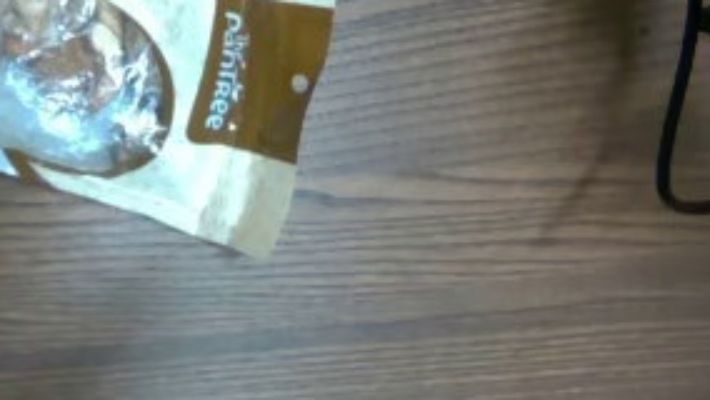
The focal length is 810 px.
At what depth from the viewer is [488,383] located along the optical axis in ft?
1.408

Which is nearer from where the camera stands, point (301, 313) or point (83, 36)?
point (83, 36)

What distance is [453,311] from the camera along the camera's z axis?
0.423m

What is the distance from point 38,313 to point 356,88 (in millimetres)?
188

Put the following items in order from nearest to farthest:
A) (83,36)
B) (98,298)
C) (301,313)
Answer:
(83,36), (98,298), (301,313)

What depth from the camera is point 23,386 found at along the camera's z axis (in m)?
0.352

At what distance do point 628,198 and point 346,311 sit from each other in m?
0.164

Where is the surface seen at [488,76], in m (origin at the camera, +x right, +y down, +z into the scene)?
(0.066, -0.063, 0.433)

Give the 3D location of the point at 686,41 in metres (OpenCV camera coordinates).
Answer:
(0.169, -0.084, 0.461)

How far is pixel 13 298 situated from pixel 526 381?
0.257 m

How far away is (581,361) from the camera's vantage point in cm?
44.6

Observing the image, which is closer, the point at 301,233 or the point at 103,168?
the point at 103,168

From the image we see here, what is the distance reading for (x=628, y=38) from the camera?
18.09 inches

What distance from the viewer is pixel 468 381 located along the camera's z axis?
42.6cm

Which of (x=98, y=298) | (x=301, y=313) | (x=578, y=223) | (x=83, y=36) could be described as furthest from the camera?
(x=578, y=223)

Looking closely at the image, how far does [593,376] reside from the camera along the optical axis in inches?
17.66

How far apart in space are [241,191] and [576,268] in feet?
0.599

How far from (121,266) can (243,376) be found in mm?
79

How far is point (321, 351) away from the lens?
1.313ft

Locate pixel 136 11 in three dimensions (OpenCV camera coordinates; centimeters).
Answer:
(-9.5, -8.2, 34.2)

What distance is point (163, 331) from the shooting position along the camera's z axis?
375mm

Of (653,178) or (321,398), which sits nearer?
(321,398)

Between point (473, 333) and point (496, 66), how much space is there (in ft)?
0.447
